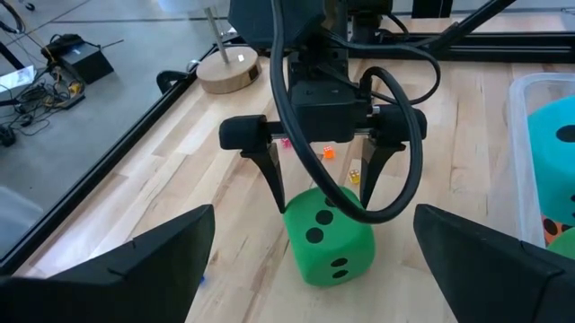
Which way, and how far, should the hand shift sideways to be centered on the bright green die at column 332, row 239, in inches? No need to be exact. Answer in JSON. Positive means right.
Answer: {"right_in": 1}
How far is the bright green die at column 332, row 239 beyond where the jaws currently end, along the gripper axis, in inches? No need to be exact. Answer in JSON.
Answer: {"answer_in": 5}
